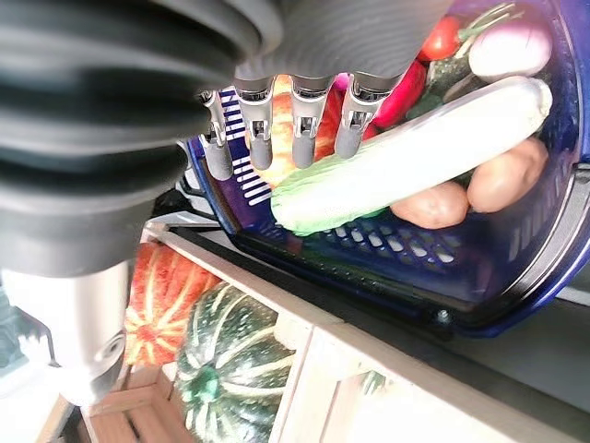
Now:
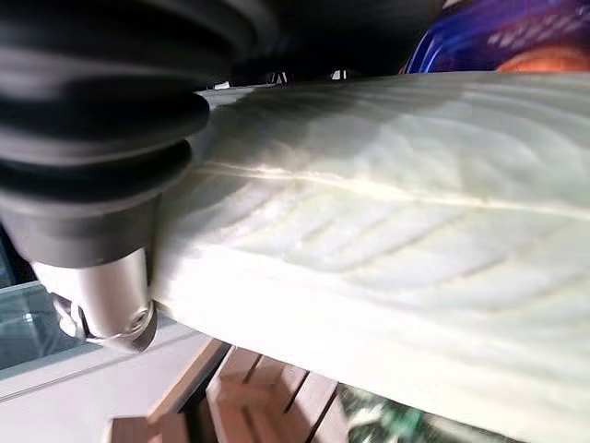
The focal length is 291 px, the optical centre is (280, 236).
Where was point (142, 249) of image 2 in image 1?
on the gripper
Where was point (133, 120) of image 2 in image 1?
on the gripper
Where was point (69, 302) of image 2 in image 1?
on the gripper
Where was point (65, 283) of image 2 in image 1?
on the gripper
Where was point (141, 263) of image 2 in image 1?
on the gripper
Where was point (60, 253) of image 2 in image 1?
on the gripper
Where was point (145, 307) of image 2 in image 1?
on the gripper
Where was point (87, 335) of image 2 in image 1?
on the gripper
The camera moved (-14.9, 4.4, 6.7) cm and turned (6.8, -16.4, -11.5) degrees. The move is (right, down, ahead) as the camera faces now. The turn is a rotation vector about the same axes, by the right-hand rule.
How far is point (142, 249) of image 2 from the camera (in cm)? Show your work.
Match in image 1: it moves with the camera, so can't triangulate
Depth ≈ 7.1 cm
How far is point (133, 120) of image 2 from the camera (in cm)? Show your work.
Match in image 1: it moves with the camera, so can't triangulate
Depth ≈ 4.6 cm
